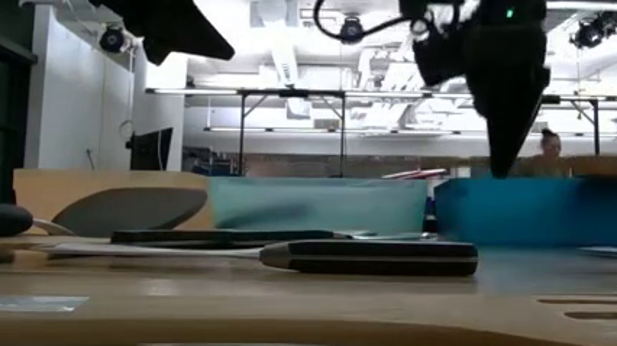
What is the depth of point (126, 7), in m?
0.42
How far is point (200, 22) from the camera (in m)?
0.44
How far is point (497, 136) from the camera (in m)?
0.41
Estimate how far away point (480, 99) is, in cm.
40.4
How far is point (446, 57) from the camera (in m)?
0.43
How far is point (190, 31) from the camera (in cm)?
43.6
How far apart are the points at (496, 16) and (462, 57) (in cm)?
9.0
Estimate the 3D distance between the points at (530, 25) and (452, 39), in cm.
8.3
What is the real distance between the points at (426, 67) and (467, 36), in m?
0.08
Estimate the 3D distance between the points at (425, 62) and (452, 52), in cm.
2.6
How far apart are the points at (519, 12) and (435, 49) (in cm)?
7.7
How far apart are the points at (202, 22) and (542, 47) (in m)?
0.29
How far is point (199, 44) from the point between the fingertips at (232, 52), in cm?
3.3
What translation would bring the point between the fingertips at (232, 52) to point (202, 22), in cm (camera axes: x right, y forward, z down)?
-2.5, -1.5, -2.5
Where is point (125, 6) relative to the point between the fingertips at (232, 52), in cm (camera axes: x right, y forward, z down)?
-8.8, -3.8, -3.2
